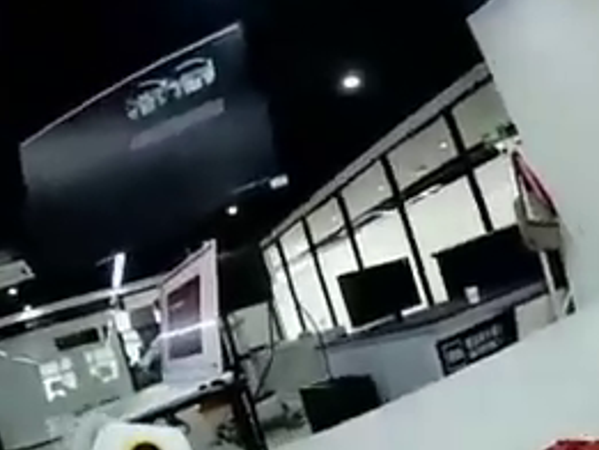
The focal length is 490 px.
Of the surface at [478, 210] and the surface at [363, 226], the more remote from the camera is the surface at [363, 226].
From where the picture was taken, the surface at [372, 437] is about 0.62 m away.
The segment joining the surface at [56, 134] and the surface at [331, 207] has a length of 4.96 m.
The estimated depth of the surface at [134, 288] from the camera is 5.66 m.
In this image, the depth of the surface at [331, 207] is roughly 5.87 m.
